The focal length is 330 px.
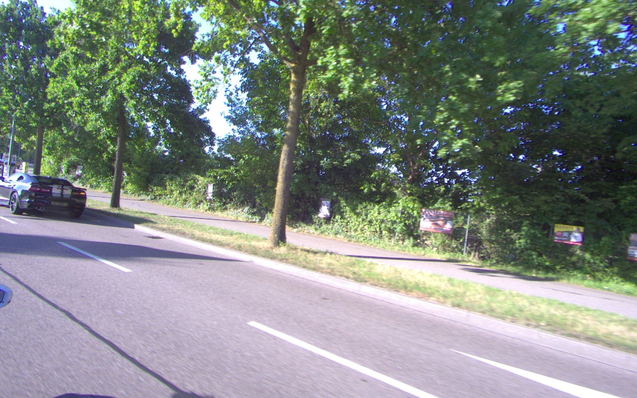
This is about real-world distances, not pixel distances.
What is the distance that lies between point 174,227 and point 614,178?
16.4 m

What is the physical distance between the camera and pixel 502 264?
38.7ft

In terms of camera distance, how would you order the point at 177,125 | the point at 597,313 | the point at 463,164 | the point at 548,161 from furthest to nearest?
the point at 177,125, the point at 463,164, the point at 548,161, the point at 597,313

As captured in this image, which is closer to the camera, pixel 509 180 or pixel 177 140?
pixel 509 180

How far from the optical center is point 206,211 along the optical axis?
19107mm

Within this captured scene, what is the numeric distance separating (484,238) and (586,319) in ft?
21.7

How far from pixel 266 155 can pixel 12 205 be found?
1064 cm

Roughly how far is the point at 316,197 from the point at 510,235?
7988mm

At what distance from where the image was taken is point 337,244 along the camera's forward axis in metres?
12.6

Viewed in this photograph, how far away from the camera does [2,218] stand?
956 cm

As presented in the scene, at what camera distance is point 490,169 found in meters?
11.5

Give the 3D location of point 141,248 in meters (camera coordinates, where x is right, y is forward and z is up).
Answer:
(-4.36, 8.00, -0.95)

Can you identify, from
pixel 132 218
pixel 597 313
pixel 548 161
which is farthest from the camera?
pixel 132 218

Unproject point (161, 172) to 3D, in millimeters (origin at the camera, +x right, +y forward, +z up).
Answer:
(-11548, 23858, 2462)

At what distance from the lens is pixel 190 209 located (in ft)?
64.8

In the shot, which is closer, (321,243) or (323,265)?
(323,265)

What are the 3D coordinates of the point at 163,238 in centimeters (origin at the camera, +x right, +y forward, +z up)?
(-488, 1020, -91)

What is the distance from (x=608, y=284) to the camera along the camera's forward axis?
10026mm

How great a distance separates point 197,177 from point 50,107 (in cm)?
845

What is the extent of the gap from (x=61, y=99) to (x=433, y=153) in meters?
18.2

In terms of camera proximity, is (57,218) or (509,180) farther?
(509,180)

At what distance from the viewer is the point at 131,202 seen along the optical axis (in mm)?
20582

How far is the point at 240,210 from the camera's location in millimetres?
17856
